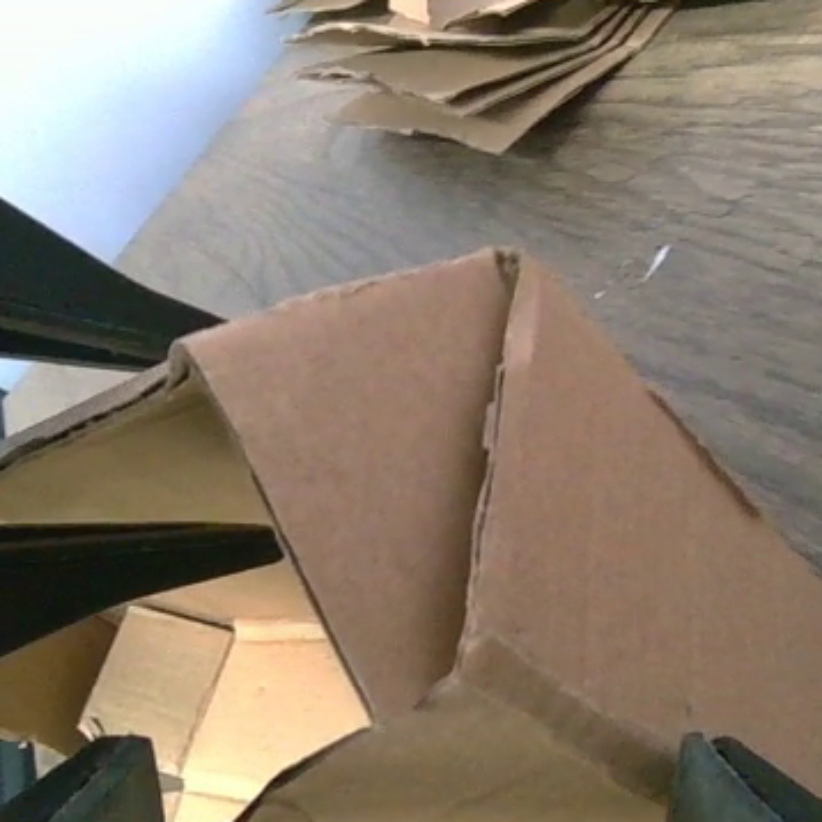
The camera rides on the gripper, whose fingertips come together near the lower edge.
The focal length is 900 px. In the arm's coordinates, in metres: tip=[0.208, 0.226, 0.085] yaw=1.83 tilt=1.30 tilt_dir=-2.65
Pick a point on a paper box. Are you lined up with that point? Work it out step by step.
Paper box: at (545, 591)
Spot straight below the gripper: (414, 789)
Error right in the image ≈ 0.021 m
Error up in the image ≈ 0.013 m
Image right, in the arm's axes = (cos(yaw), sin(yaw)) = (cos(1.83), sin(1.83)) = (-0.256, 0.967)
Image up, in the arm's axes = (-sin(yaw), cos(yaw)) = (-0.967, -0.256)
Move = error right × image right + error up × image up = 0.021 × (-0.256, 0.967) + 0.013 × (-0.967, -0.256) = (-0.018, 0.017) m
Target = tip + move = (0.208, 0.226) + (-0.018, 0.017) = (0.190, 0.243) m
Distance to move = √((-0.018)² + 0.017²) = 0.025 m
Lined up (within 0.02 m)? 0.025 ≥ 0.02, so no
